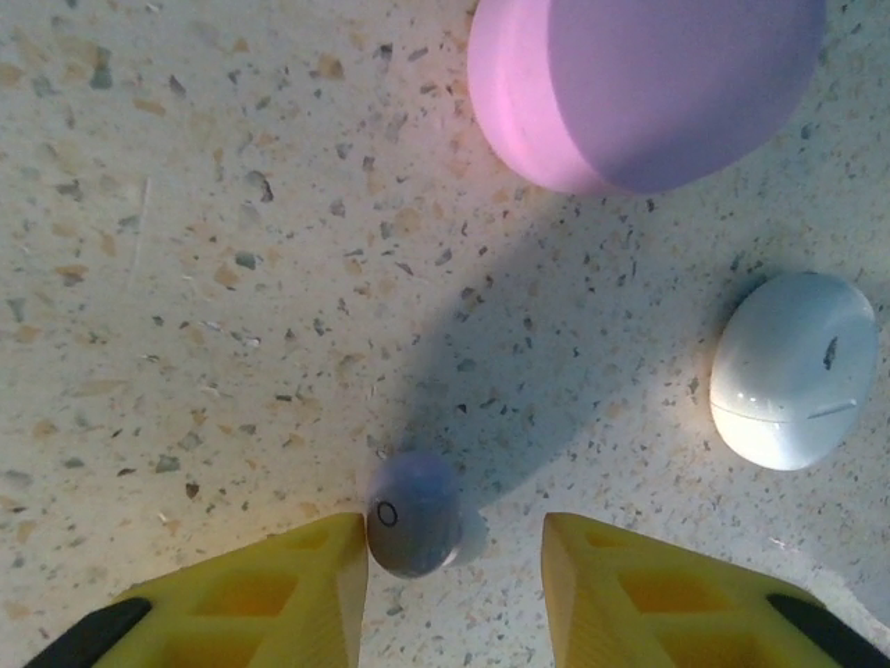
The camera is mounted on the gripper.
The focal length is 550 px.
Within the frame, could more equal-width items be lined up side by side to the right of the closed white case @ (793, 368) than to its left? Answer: no
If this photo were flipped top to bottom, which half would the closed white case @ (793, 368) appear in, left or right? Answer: right
